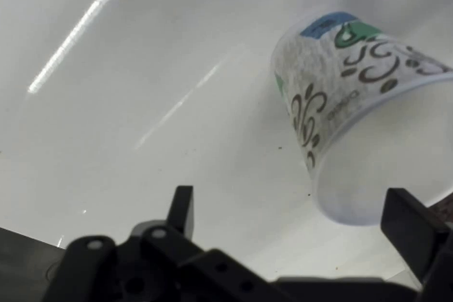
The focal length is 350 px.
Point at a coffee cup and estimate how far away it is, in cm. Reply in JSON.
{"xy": [368, 96], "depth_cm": 14.0}
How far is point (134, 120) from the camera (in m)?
0.252
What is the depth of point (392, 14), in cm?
23.3
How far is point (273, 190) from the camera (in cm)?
33.0
